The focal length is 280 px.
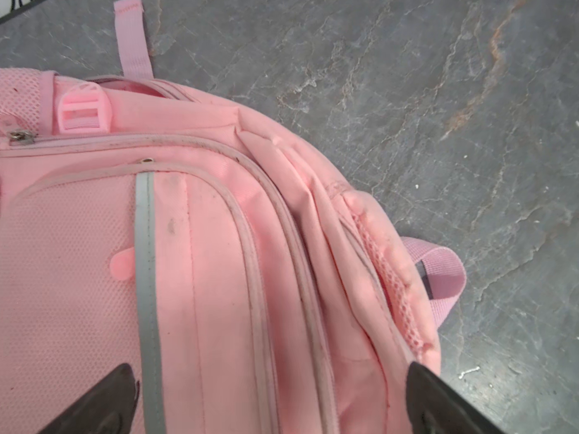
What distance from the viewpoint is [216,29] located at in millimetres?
254

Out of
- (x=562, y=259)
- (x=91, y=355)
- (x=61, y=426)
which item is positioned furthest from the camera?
(x=562, y=259)

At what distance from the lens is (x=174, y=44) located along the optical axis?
24.9 cm

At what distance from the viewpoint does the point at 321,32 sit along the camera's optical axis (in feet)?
0.838

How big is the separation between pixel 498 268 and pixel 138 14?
1.194 ft

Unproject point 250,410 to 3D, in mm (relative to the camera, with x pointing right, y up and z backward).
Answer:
(-19, -85, -128)

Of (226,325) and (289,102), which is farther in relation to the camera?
(289,102)

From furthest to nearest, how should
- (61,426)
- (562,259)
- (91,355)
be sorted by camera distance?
(562,259)
(91,355)
(61,426)

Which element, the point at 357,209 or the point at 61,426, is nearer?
the point at 61,426

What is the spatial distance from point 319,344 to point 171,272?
82 millimetres

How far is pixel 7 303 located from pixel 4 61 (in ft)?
0.781

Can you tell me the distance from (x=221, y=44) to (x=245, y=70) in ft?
0.114

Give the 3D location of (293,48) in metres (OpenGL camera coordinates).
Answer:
(0.003, 0.141, -0.250)

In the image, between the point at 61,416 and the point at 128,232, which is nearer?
the point at 61,416

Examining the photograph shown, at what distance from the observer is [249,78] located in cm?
24.2

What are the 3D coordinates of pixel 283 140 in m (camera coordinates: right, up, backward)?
(-0.004, 0.041, -0.159)

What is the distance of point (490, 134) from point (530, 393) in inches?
6.86

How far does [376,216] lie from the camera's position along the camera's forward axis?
0.480ft

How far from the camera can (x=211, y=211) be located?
148 millimetres

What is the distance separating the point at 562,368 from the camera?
193 millimetres

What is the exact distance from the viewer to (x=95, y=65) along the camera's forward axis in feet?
0.793

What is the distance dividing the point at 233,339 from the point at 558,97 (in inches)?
12.16

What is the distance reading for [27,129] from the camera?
0.572ft
